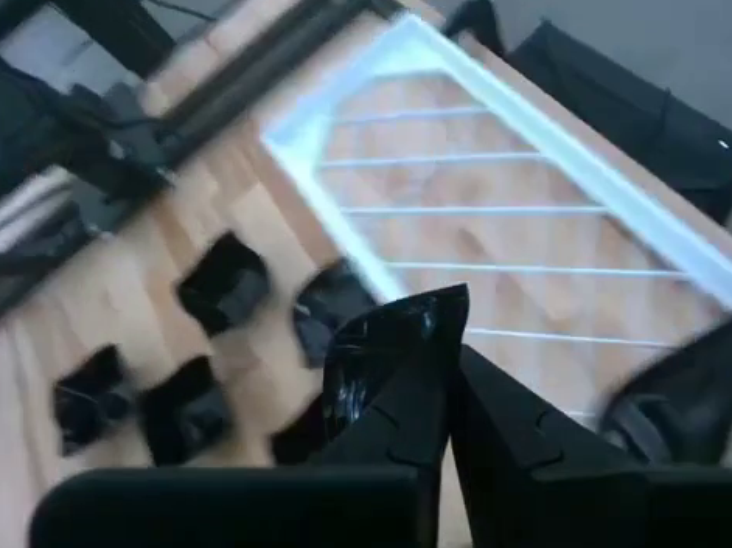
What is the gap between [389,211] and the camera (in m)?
0.31

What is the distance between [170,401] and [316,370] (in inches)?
5.53

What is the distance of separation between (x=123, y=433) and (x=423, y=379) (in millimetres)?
511

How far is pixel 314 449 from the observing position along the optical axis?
1.369 ft

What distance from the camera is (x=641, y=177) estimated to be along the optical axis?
0.40 metres

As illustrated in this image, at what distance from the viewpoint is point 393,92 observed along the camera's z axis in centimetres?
34.0

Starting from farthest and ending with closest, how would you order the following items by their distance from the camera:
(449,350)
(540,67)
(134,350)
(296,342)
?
(540,67) > (134,350) > (296,342) > (449,350)

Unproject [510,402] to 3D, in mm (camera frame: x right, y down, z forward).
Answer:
(22, 19, 75)

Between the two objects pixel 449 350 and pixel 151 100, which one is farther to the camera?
pixel 151 100

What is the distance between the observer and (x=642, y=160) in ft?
2.45

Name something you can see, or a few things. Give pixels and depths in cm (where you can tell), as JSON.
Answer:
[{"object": "glossy black square-edged dish", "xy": [395, 351]}, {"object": "black teardrop plate", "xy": [676, 390], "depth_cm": 19.0}]

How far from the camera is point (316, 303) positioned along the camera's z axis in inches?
17.70

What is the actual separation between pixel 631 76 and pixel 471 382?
2.963ft

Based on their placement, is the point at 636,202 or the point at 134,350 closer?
the point at 636,202

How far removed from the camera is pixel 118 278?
1.944ft

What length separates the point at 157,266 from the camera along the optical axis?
0.58 meters

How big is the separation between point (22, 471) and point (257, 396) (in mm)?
284

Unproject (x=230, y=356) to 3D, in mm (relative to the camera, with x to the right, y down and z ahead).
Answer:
(-129, 79, 493)
